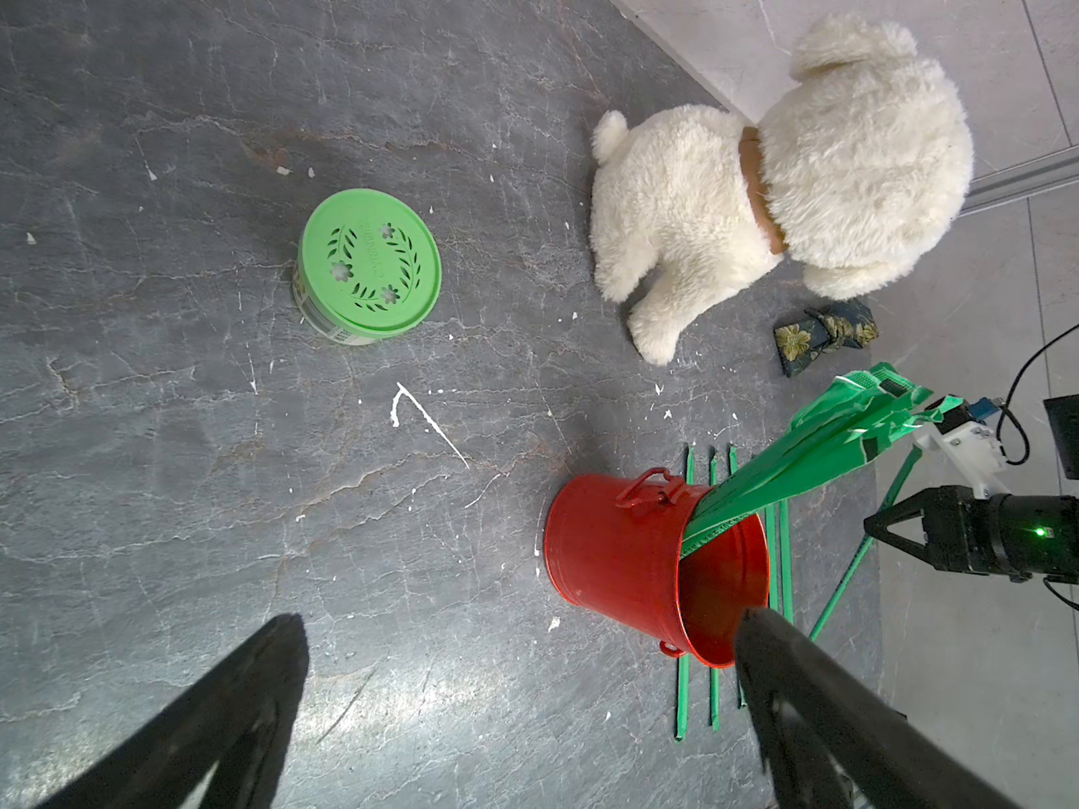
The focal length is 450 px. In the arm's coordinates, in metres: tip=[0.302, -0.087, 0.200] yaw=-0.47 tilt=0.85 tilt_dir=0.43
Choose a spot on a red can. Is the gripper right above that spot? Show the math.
Red can: pixel (620, 547)
Where the gripper would land: (328, 537)
Offset right in the image: about 0.146 m
Offset up in the image: about -0.010 m
Image right, in the arm's axes = (cos(yaw), sin(yaw)) = (cos(-0.47), sin(-0.47)) = (0.892, -0.453)
Image up, in the arm's axes = (-sin(yaw), cos(yaw)) = (0.453, 0.892)
Move = offset right * image right + offset up * image up = 0.146 * (0.892, -0.453) + (-0.010) * (0.453, 0.892) = (0.126, -0.075) m
Target = tip + move = (0.302, -0.087) + (0.126, -0.075) = (0.428, -0.162) m
Length of the move = sqrt(0.126^2 + (-0.075)^2) = 0.147 m
Lined up (within 0.02 m)? 0.147 >= 0.02, so no
